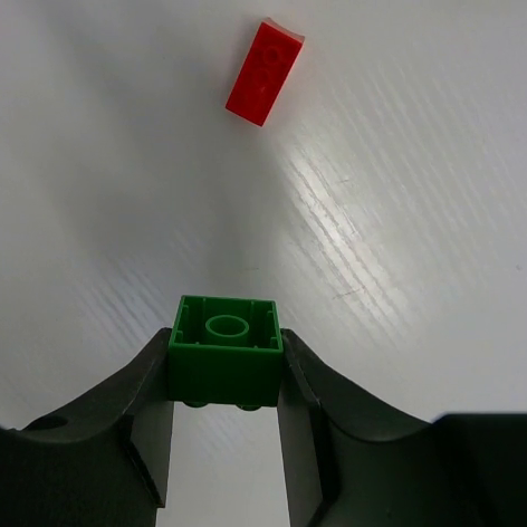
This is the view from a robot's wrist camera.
<question>Can the hand, opened 5 cm, get around the green lego at [227, 341]? Return a boolean.</question>
<answer>True</answer>
<question>Before the grasp: does the red lego at [276, 47] fit within a 3.8 cm grip aperture? Return a boolean.</question>
<answer>True</answer>
<question>The green lego at [227, 341] is how far from the camera?</question>
<answer>12.4 cm</answer>
<question>How long is the red lego at [276, 47] at its longest point?</question>
<answer>3.2 cm</answer>
